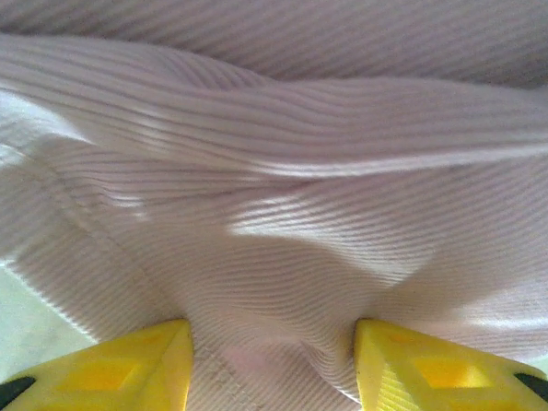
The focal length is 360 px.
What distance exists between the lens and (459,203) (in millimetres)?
75

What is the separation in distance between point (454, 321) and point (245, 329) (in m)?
0.056

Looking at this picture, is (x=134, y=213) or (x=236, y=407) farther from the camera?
(x=236, y=407)

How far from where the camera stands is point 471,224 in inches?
3.06

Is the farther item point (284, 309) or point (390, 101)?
point (284, 309)

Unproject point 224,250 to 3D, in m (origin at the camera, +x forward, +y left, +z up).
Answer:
(0.081, 0.011, -0.010)

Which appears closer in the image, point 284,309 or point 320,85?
point 320,85

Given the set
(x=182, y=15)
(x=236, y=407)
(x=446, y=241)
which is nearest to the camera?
(x=182, y=15)

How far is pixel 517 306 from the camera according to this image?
0.094 metres

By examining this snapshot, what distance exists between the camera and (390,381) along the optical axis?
2.67 inches

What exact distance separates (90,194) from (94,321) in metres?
0.033

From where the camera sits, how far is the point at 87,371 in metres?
0.069

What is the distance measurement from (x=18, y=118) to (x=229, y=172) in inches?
1.55

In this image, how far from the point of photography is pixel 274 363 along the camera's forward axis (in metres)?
0.101

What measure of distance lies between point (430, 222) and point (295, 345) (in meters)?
0.049

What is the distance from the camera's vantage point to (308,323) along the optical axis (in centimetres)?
9.0

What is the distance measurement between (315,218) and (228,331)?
4.2cm

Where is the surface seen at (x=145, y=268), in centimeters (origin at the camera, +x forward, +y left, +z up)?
(8.6, 3.0, -1.5)

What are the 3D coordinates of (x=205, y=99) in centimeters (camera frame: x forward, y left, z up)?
(6.2, 1.2, 1.8)

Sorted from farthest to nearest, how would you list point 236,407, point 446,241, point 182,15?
point 236,407 → point 446,241 → point 182,15

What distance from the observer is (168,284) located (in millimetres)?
88

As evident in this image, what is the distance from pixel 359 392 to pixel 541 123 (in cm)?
7.2

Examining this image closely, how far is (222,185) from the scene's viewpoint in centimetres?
7.2
